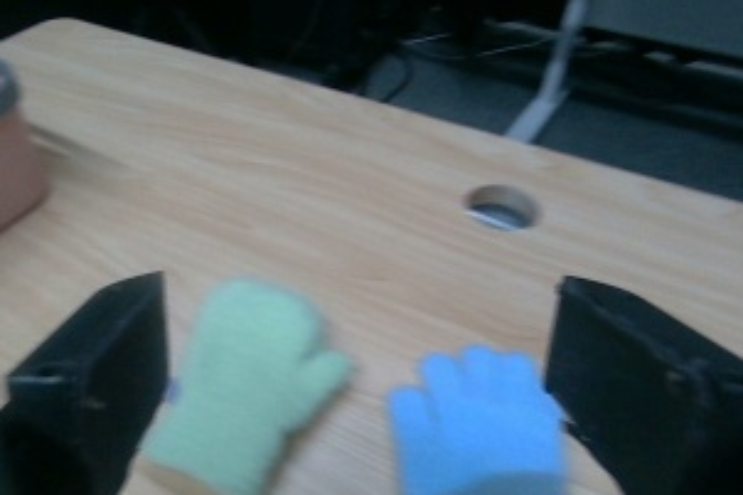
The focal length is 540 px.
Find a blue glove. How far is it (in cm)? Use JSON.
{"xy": [485, 451], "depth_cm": 23.9}
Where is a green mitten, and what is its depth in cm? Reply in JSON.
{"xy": [244, 382], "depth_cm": 25.7}
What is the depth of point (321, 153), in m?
0.417
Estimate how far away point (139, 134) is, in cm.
44.3
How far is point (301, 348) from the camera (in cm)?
26.6
